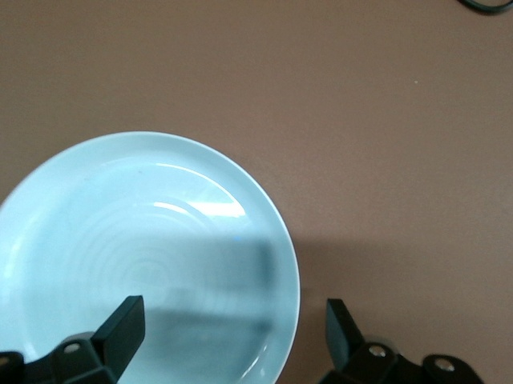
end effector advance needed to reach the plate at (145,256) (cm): 3
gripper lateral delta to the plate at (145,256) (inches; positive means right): -2
